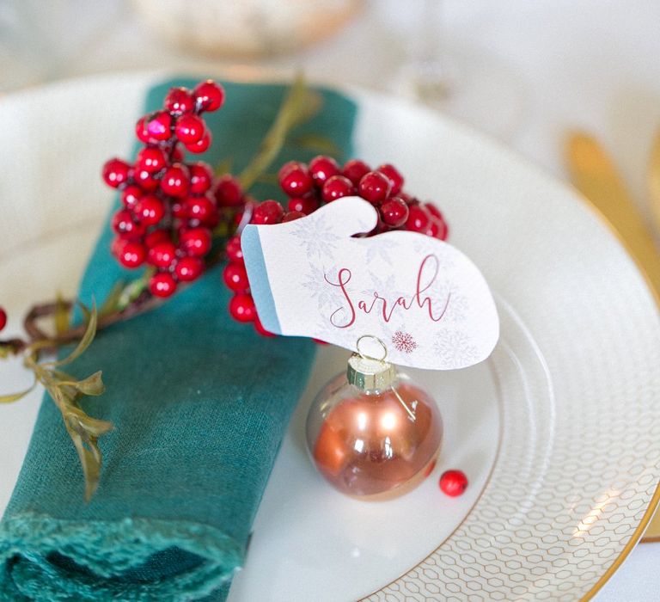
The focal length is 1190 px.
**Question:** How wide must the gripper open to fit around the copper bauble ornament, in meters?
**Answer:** 0.04 m.

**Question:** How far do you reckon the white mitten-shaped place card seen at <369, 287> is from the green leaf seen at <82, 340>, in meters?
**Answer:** 0.09 m.

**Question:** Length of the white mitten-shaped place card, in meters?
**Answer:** 0.08 m.

